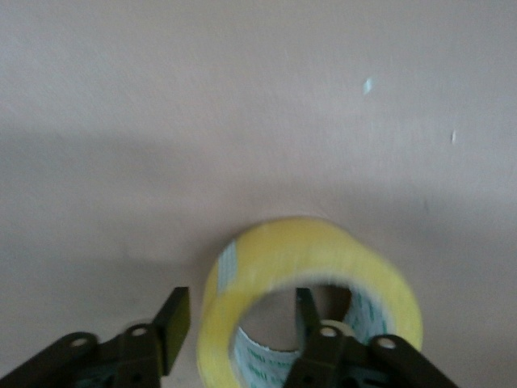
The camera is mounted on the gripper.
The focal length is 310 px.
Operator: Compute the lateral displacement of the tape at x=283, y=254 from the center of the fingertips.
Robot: Right by 0.8 inches.
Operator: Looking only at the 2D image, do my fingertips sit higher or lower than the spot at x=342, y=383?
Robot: Higher.
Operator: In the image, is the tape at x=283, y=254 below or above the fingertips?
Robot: Above.
